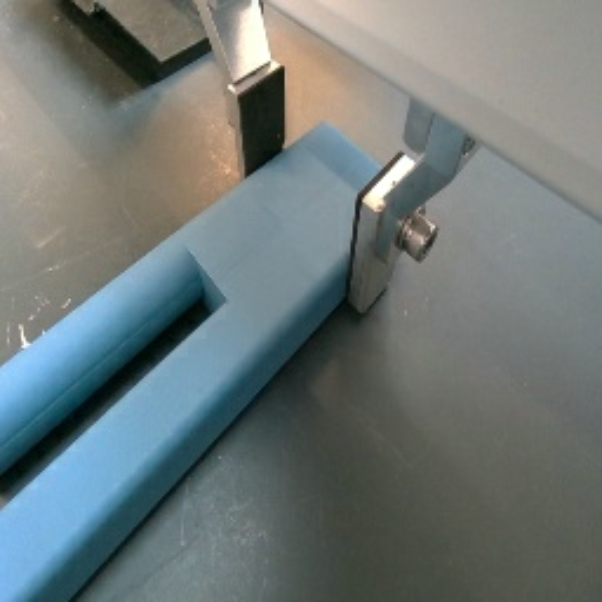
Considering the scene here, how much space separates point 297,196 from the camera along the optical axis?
5.65 inches

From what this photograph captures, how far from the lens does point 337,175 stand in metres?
0.15

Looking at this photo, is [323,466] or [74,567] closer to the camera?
[74,567]

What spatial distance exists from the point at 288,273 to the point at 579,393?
107 mm

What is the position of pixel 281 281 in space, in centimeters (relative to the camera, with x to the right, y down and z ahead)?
(-0.4, -0.5, 11.9)

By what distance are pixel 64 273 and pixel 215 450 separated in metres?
0.08

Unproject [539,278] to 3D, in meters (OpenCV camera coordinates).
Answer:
(0.101, -0.007, 0.149)

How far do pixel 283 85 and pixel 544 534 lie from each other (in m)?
0.15

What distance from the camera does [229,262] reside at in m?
0.13

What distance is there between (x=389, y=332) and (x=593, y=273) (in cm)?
9.3

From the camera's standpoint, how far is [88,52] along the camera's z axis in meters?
0.21

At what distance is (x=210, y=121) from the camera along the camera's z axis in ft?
0.61

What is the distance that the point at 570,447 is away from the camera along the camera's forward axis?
4.65 inches

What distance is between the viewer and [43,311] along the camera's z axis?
0.13m

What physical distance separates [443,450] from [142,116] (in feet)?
0.59

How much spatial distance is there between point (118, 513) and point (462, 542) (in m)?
0.09

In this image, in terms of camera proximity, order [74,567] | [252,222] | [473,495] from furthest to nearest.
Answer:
[252,222] > [473,495] > [74,567]

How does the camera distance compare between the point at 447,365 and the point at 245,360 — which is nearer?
the point at 245,360

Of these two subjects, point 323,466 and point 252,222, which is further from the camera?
point 252,222

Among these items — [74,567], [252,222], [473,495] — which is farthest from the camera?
[252,222]

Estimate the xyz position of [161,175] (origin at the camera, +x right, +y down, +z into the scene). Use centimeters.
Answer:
(-6.1, -4.3, 16.7)

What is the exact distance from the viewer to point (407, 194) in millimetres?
107

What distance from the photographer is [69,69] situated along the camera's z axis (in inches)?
7.96
